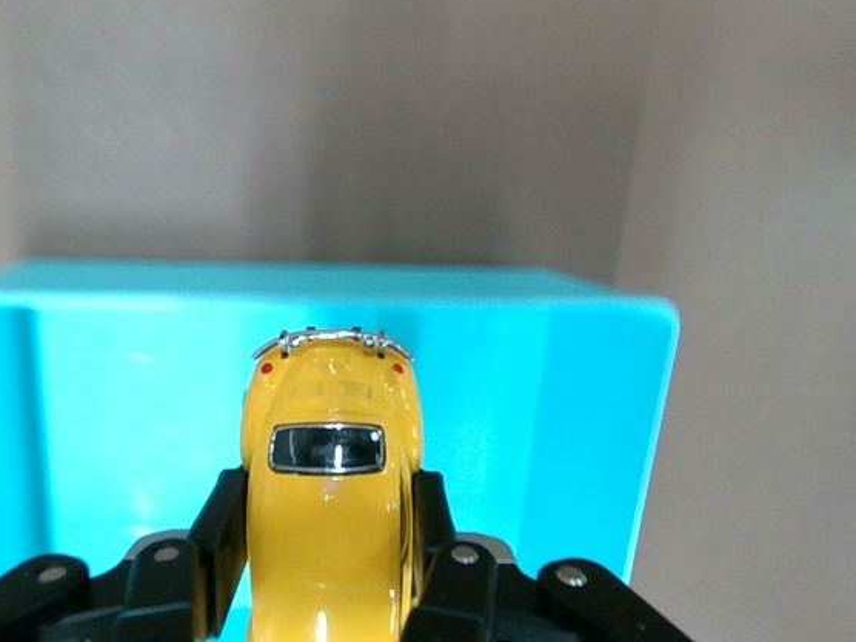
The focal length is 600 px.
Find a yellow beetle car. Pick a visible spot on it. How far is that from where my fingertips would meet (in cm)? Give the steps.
Where the fingertips would meet: pixel (330, 504), depth ≈ 16.4 cm
Yellow beetle car: pixel (330, 433), depth ≈ 13.6 cm
Ahead = object depth - fingertip depth = 13.6 - 16.4 = -2.8 cm
Right of the fingertips ≈ 0.2 cm
Down from the fingertips ≈ -2.7 cm
Distance = sqrt(ahead^2 + right^2 + down^2) = sqrt((-2.8)^2 + 0.2^2 + (-2.7)^2) = 3.9 cm
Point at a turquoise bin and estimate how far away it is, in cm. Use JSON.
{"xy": [57, 396], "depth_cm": 31.4}
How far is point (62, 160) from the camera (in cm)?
29.0
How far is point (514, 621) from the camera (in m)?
0.104
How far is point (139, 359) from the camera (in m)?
0.318
